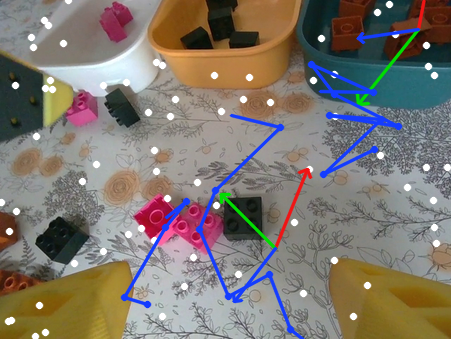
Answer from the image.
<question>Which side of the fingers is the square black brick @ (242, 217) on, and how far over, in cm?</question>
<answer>1.2cm right.</answer>
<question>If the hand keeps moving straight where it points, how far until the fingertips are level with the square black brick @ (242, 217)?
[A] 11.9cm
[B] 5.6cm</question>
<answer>[A] 11.9cm</answer>
